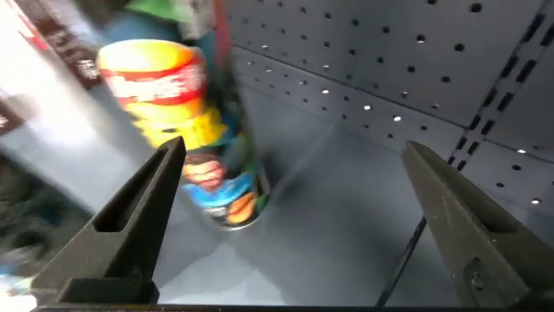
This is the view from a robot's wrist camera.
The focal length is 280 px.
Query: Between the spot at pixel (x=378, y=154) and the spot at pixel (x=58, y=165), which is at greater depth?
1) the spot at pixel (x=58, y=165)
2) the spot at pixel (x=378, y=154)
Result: 1
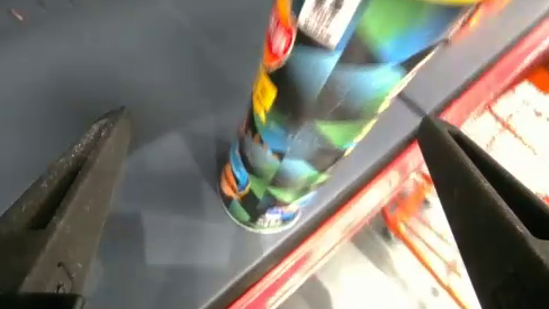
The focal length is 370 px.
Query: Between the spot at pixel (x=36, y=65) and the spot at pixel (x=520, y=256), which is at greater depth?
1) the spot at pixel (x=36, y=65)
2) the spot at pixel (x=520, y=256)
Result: 1
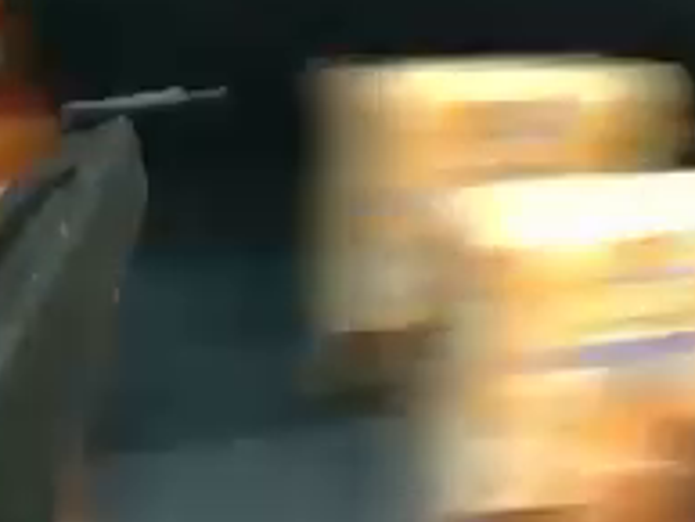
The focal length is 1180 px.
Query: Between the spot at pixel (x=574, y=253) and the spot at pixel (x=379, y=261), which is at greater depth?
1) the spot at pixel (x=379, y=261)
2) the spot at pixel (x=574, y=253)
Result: 1
